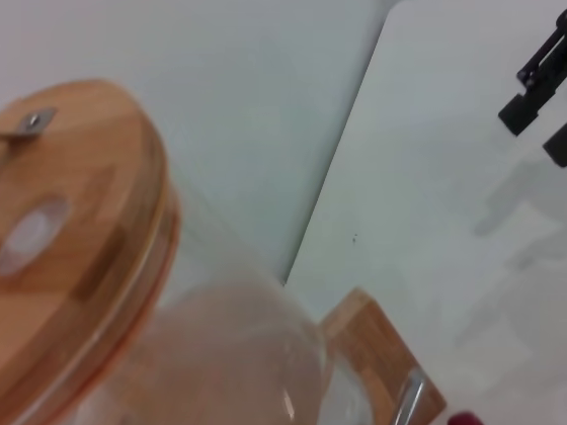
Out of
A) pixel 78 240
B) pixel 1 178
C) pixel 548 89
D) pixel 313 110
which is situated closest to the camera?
pixel 78 240

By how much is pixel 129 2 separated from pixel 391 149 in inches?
10.87

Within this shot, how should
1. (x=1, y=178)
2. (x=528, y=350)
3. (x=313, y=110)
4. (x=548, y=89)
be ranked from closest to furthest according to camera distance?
(x=1, y=178)
(x=548, y=89)
(x=528, y=350)
(x=313, y=110)

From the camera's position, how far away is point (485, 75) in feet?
1.93

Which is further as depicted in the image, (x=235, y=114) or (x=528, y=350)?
(x=235, y=114)

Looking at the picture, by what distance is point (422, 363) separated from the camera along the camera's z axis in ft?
1.43

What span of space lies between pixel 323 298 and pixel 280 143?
146 mm

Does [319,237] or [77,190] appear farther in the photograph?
[319,237]

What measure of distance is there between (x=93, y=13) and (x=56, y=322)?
295 mm

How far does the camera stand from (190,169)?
46.6cm

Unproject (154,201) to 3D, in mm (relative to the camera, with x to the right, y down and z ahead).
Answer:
(-39, -3, 184)

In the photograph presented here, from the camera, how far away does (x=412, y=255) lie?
0.50m

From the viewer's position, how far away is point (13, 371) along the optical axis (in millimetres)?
153

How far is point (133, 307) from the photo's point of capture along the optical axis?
0.582 feet

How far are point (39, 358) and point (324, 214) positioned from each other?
433 mm

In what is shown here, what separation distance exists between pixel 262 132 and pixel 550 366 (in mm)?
289

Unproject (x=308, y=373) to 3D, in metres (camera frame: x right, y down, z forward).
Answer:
(0.011, 0.071, 0.271)

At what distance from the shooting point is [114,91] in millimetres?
219

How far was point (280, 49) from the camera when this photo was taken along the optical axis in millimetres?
565

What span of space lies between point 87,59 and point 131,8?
5.5cm

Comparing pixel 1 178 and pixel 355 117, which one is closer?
pixel 1 178

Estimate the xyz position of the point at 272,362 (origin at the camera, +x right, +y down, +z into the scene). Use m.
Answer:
(-0.004, 0.062, 0.251)

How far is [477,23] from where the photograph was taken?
63.9 cm
